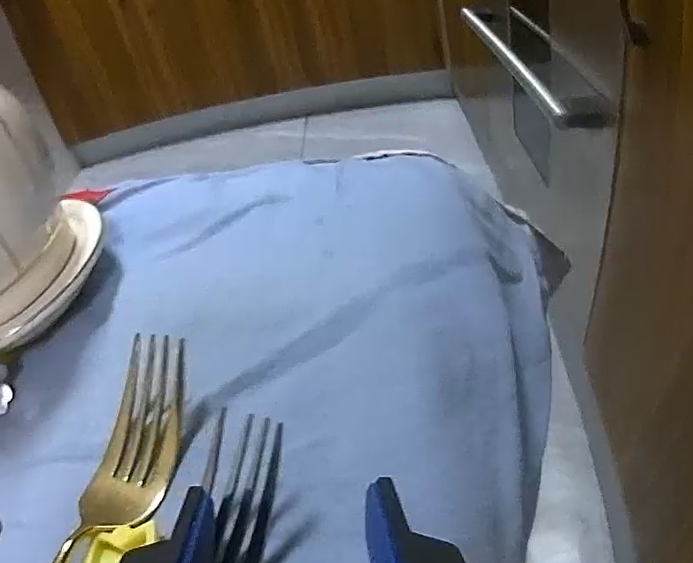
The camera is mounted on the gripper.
<question>Along the viewing direction, how far away is the gold fork at x=134, y=456, in centimetres? Number only.</question>
<answer>14.3</answer>
<question>Depth estimate for the silver fork at x=244, y=482, please. Measure in centimetres. Number only.</question>
<answer>13.5</answer>
<question>Based on this photo, what's the distance between the gold fork at x=134, y=456 and the silver fork at x=244, y=482, in centimetres? Number only.</question>
<answer>3.6</answer>
<question>Please estimate how far the point at x=244, y=157 lies from the point at x=521, y=529. Measure in centimetres. Number only.</question>
<answer>140.5</answer>
<question>When you look at this photo, can you tell me which of the two, the point at x=250, y=269 or the point at x=165, y=106, is positioned farther away from the camera that took it?</question>
<answer>point at x=165, y=106</answer>
<question>I need the actual distance from the point at x=29, y=96 to the point at x=352, y=538, not the on-screen one. Measure in centimetres. Number only.</question>
<answer>173.4</answer>
<question>Give me the depth of the point at x=244, y=157. Measure in centimetres. Number only.</question>
<answer>144.7</answer>
